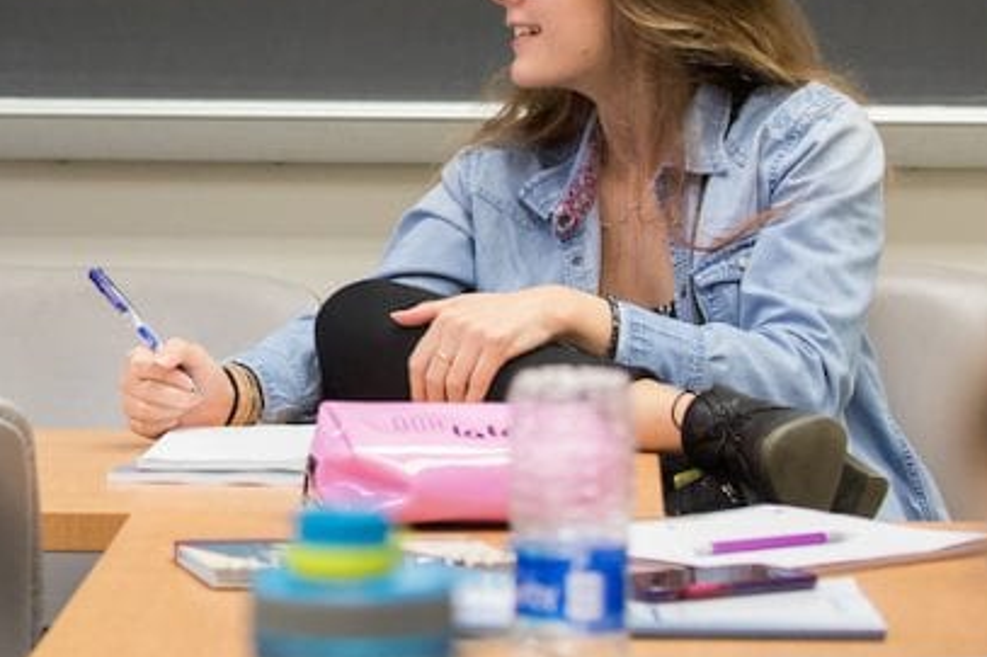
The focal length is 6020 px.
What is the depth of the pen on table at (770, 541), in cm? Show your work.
Edge pixels: (709, 547), (831, 536)
Physical size ≈ 8.7 cm
Size in pixels = √((831 − 709)² + (547 − 536)²) = 122 px
Depth = focal length × physical size ÷ size in pixels = 6020 × 8.7 ÷ 122 = 429.3 cm
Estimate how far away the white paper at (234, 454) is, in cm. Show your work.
Edge pixels: (130, 464), (310, 452)
Physical size ≈ 15.6 cm
Size in pixels = √((310 − 130)² + (464 − 452)²) = 180 px
Depth = focal length × physical size ÷ size in pixels = 6020 × 15.6 ÷ 180 = 521.7 cm
